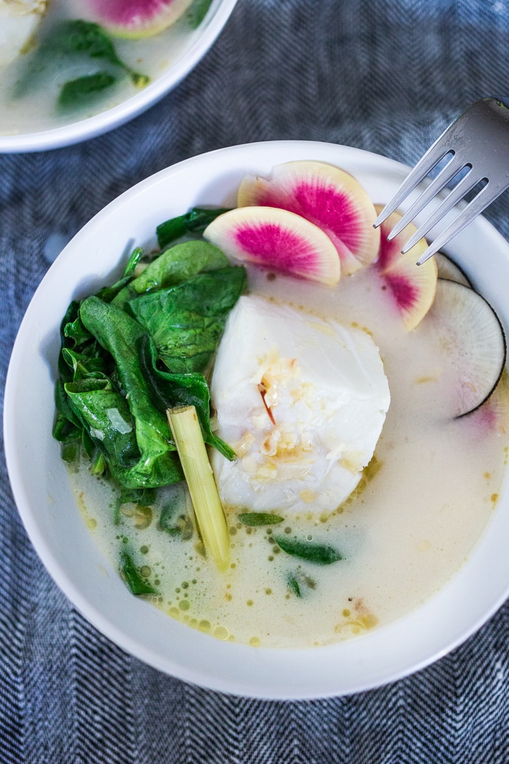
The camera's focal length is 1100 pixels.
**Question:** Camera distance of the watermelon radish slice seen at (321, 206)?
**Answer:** roughly 0.383 m

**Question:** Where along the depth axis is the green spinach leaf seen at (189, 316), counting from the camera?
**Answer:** roughly 0.382 m

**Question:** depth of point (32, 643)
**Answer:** roughly 0.404 m

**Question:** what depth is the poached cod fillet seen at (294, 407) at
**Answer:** roughly 0.375 m

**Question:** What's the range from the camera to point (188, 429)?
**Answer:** roughly 0.371 m

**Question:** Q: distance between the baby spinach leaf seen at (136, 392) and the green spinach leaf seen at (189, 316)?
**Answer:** roughly 0.033 m

